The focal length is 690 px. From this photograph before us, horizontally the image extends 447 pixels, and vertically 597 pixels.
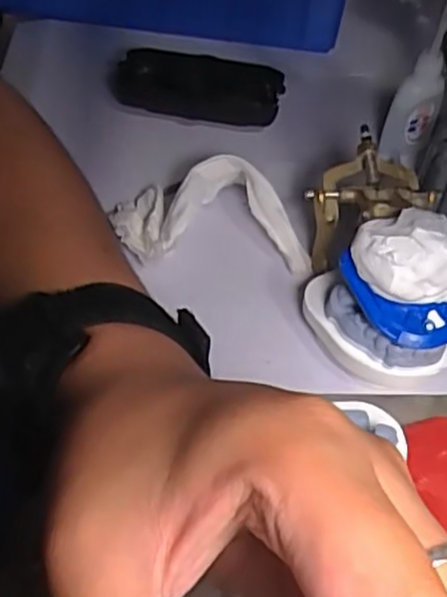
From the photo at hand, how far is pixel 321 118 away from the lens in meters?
0.50

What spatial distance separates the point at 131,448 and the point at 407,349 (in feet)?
0.60

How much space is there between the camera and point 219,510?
0.14m

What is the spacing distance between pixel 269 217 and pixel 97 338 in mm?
190

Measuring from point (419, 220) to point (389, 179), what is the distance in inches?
2.81

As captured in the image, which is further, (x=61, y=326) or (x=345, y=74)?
(x=345, y=74)

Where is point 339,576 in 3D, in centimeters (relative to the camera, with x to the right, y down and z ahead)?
(2.0, 4.8, 11.9)

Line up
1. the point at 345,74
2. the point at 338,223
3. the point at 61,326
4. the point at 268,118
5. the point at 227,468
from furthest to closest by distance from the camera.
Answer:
the point at 345,74 → the point at 268,118 → the point at 338,223 → the point at 61,326 → the point at 227,468

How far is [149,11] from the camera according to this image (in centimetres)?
52.9

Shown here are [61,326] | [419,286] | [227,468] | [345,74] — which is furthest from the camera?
[345,74]

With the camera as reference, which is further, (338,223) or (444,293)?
(338,223)

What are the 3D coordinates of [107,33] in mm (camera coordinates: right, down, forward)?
(-93, -213, 547)

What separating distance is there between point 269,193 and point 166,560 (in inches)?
10.40

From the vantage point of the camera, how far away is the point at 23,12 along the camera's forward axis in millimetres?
557

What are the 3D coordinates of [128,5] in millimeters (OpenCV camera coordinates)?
(-74, -227, 529)

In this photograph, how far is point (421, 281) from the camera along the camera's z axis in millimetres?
298

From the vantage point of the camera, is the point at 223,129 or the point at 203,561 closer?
the point at 203,561

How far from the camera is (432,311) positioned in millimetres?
310

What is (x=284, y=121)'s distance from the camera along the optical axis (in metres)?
0.49

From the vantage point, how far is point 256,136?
18.53 inches

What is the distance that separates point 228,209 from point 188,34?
0.656 feet

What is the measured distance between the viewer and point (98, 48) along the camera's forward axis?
527mm

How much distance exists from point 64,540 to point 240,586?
0.07m
